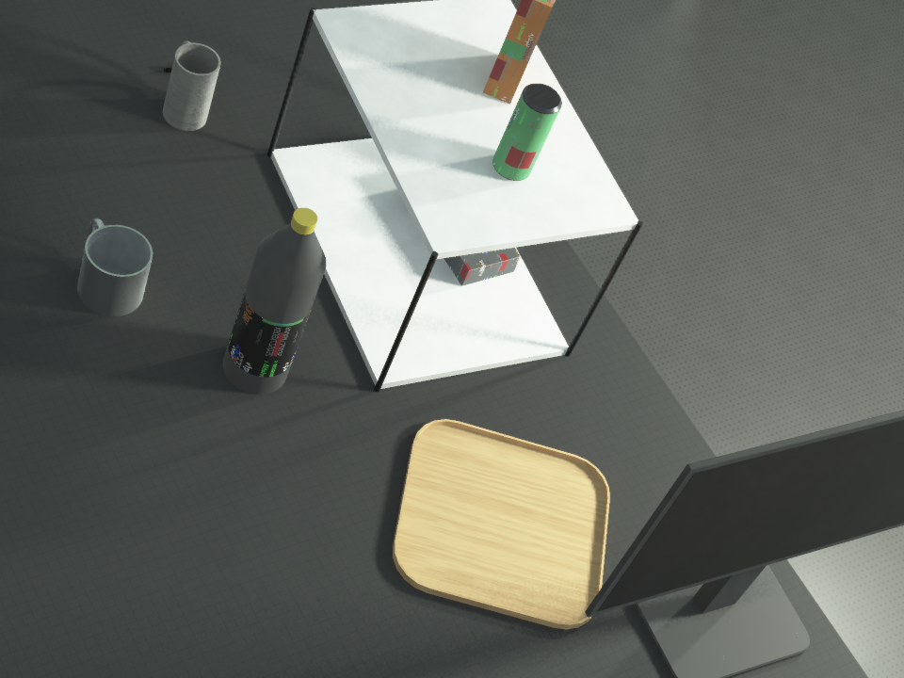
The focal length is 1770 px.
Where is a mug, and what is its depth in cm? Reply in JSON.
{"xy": [191, 86], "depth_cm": 252.9}
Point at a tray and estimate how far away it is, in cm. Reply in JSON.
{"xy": [502, 524], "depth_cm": 232.6}
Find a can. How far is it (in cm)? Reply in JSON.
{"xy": [526, 131], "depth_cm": 223.4}
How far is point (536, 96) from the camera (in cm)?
221.6
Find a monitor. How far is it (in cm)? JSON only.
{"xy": [748, 534], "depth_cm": 211.1}
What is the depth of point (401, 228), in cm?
258.7
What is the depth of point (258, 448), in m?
2.293
